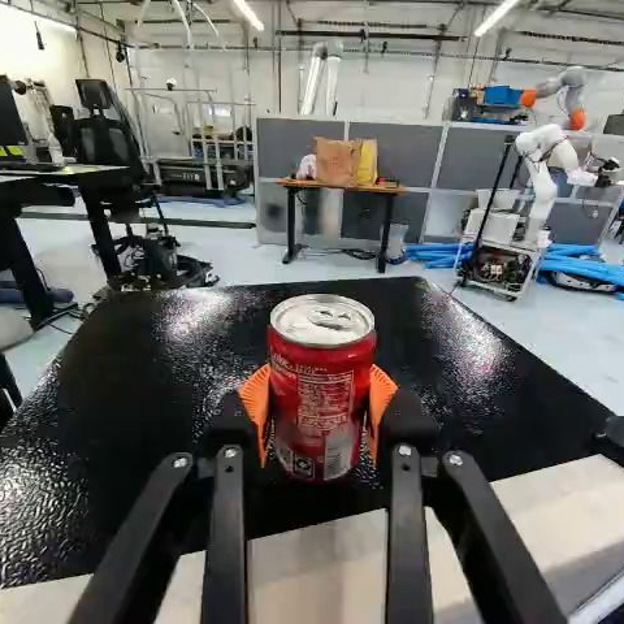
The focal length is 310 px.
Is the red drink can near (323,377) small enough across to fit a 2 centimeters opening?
No
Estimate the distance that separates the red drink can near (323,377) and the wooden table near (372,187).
251 centimeters
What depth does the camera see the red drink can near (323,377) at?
15 centimeters
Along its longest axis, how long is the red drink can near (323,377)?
11 centimeters
